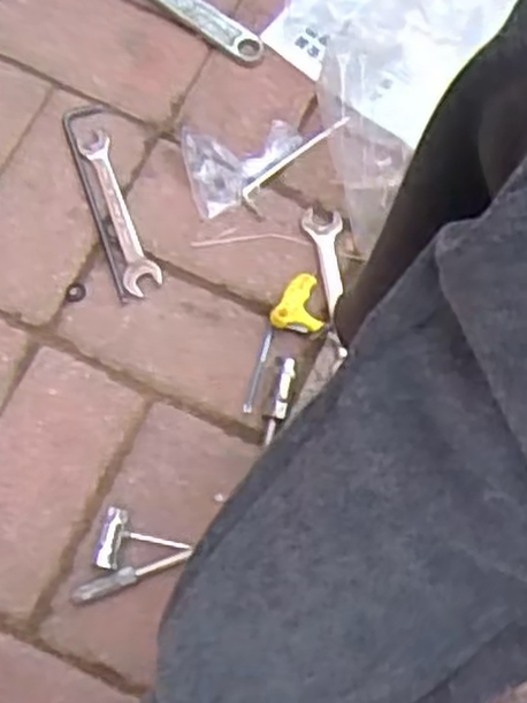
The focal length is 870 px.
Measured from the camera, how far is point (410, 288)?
10.49 inches

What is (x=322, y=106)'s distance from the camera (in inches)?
28.57

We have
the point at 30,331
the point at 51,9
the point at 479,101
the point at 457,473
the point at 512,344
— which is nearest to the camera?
the point at 512,344

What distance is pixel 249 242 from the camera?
70.1cm

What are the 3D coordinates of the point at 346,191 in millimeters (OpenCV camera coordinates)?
(68, -130, 714)

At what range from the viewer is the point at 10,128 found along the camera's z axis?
0.707 m

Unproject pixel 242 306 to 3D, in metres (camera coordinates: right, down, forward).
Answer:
(-0.017, -0.035, 0.692)

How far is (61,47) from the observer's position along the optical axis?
0.732 metres

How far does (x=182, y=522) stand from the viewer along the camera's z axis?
629mm

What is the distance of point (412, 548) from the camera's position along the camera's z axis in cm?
25.4

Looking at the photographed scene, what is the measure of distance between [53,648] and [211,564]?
33.8 cm

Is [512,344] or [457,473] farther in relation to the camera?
[457,473]

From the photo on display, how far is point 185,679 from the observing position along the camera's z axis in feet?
1.009

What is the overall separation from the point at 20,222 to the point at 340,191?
0.258 metres

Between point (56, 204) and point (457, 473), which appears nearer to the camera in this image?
point (457, 473)

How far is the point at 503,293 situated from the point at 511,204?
22 millimetres

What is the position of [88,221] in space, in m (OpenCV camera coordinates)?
(-0.140, -0.103, 0.698)

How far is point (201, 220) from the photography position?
2.277 ft

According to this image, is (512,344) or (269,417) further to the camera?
(269,417)

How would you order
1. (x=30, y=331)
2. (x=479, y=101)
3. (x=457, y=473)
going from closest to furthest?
(x=457, y=473) < (x=479, y=101) < (x=30, y=331)

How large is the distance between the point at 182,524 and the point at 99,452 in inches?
3.26

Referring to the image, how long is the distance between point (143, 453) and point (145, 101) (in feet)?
0.960

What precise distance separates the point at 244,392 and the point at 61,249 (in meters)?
0.185
